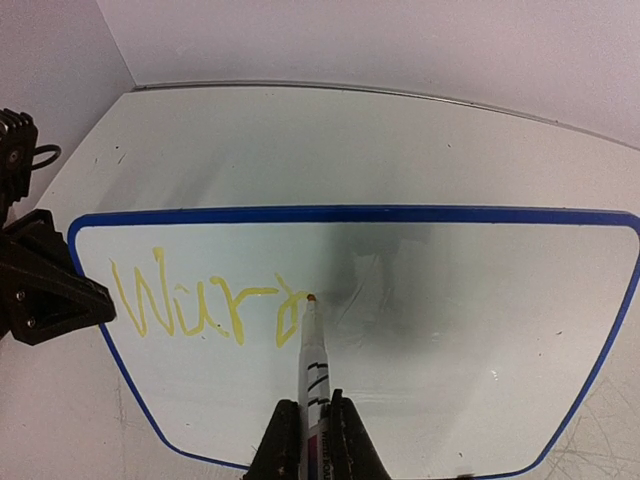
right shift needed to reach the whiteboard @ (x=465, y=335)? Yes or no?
yes
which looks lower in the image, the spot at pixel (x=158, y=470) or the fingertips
In the image, the spot at pixel (x=158, y=470) appears lower than the fingertips.
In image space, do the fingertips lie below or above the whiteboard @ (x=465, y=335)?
The fingertips appear below the whiteboard @ (x=465, y=335) in the picture.
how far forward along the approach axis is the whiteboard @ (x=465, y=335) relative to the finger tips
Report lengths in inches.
1.9 inches more.
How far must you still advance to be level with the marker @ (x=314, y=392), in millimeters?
Roughly 5 millimeters.
